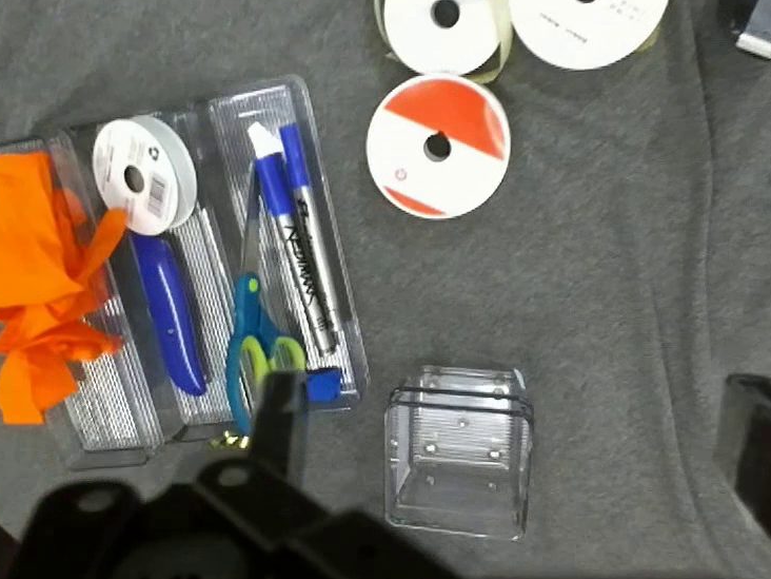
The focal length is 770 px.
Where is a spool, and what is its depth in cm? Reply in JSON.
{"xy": [437, 143], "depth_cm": 55.0}
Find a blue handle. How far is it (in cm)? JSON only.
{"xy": [160, 275], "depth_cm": 56.9}
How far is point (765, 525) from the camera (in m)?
0.143
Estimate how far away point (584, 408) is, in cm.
61.2
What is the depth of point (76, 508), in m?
0.105
